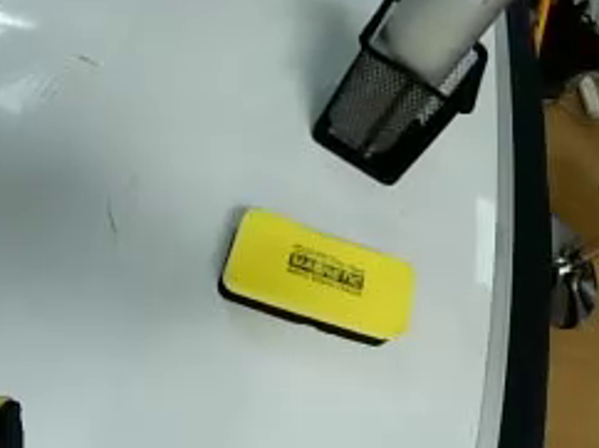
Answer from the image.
What would you say the width of the yellow eraser is? Tell me briefly.
Answer: Roughly 53 millimeters.
i need the depth for the yellow eraser
Tell me briefly.
Answer: 287 millimeters from the camera.
How long is it, the yellow eraser? Tell me briefly.
Answer: Maybe 109 millimeters.
